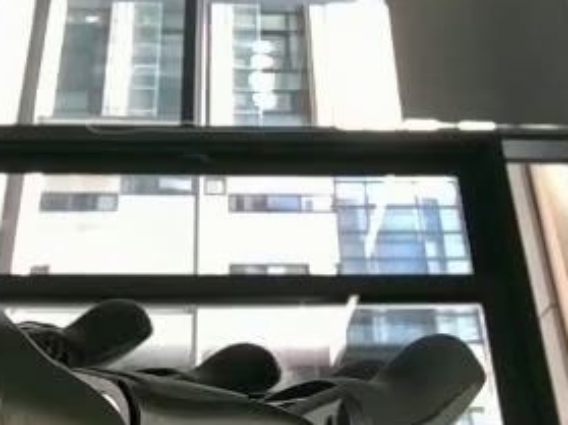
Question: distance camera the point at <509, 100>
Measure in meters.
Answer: 3.814

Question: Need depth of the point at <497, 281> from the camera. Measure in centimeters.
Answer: 351.4

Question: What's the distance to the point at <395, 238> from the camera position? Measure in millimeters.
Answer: 3619

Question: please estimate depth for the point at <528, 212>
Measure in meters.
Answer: 3.785

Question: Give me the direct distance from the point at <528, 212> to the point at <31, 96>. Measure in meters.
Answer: 2.271

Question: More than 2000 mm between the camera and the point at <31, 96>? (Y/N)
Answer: Y

